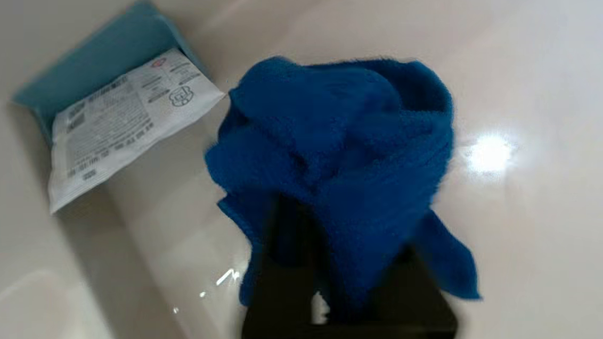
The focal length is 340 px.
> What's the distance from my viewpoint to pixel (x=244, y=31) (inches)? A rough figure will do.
11 in from the camera.
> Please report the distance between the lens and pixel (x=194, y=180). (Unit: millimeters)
Looks like 256 mm.
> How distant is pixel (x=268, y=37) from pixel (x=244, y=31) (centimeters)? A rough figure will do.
I get 2 cm.
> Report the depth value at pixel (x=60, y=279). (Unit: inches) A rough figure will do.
8 in from the camera.
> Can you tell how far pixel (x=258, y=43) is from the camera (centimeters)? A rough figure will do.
Maybe 27 cm.
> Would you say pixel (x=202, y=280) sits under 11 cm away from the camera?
Nope.
